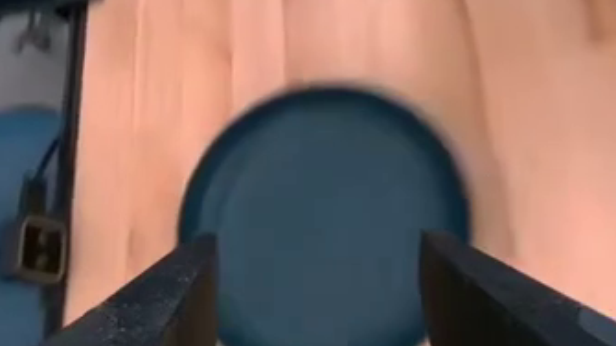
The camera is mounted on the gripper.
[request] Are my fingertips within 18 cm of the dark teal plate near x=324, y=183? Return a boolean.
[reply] False
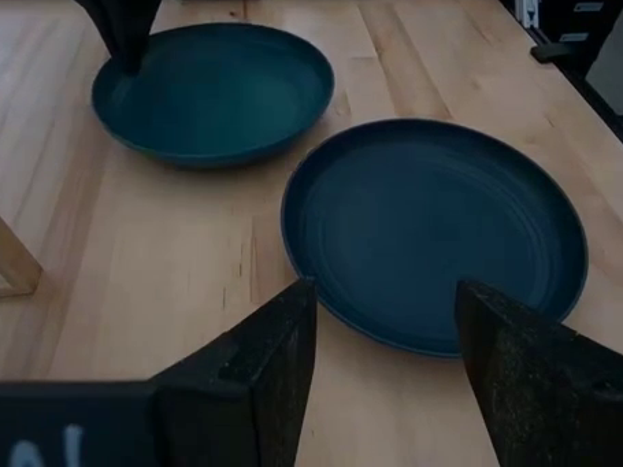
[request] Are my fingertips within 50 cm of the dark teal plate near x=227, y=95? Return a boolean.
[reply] True
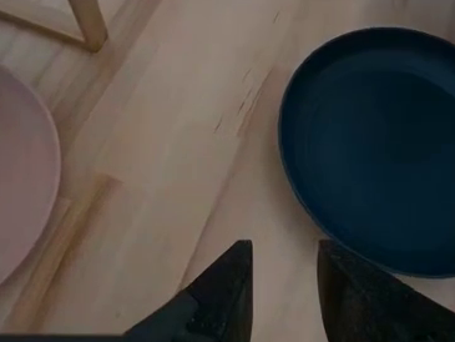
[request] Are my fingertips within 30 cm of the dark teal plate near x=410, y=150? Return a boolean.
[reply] True
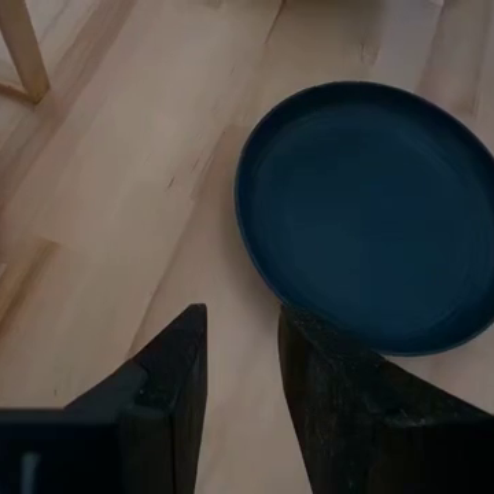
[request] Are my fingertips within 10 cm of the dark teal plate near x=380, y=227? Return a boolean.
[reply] False
